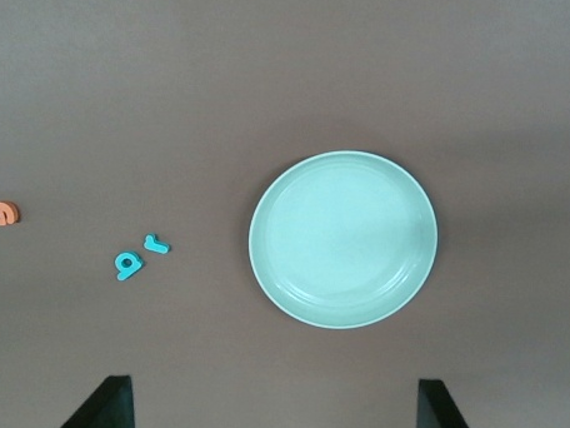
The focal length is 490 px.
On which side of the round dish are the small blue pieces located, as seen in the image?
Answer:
The small blue pieces are to the left of the round dish.
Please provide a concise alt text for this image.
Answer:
A round, pale turquoise plate and a few small colored letter-shaped pieces lie on a plain gray-brown surface.
How far ahead along the tool axis is the green plate at pixel (344, 240) from the TCP? Use a full sentence.
Answer:
Measured along the approach axis, the fingertips are short of the green plate at pixel (344, 240) by 36.7 centimetres.
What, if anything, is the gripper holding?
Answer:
Nothing
Which way is the green plate at pixel (344, 240) from the gripper, left or right? Use a full sentence.
Answer:
Horizontally, the green plate at pixel (344, 240) is offset from the gripper to the right.
